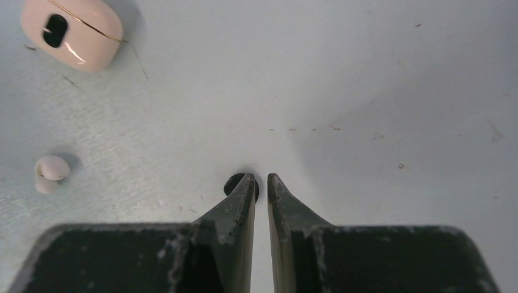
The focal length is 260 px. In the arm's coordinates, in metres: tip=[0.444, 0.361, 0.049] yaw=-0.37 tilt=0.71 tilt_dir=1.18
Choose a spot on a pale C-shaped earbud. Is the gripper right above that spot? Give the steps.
Pale C-shaped earbud: at (51, 169)
Going straight down, the gripper lands at: (259, 160)
Error right in the picture ≈ -0.143 m
Error up in the picture ≈ -0.001 m
Picture right, in the arm's axes = (cos(yaw), sin(yaw)) = (cos(-0.37), sin(-0.37)) = (0.932, -0.362)
Picture up, in the arm's axes = (-sin(yaw), cos(yaw)) = (0.362, 0.932)
Move = error right × picture right + error up × picture up = -0.143 × (0.932, -0.362) + (-0.001) × (0.362, 0.932) = (-0.134, 0.051) m
Target = tip + move = (0.444, 0.361) + (-0.134, 0.051) = (0.310, 0.412) m
Distance to move = √((-0.134)² + 0.051²) = 0.143 m
Lined up (within 0.02 m)? 0.143 ≥ 0.02, so no
